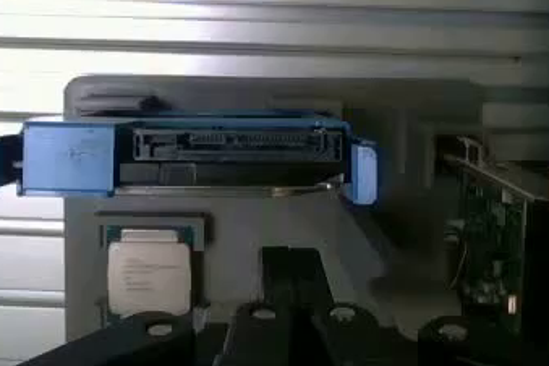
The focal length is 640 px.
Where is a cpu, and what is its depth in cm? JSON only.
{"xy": [154, 272], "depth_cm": 32.1}
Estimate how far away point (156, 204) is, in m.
0.332
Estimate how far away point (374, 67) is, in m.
0.336
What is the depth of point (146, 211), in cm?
33.2
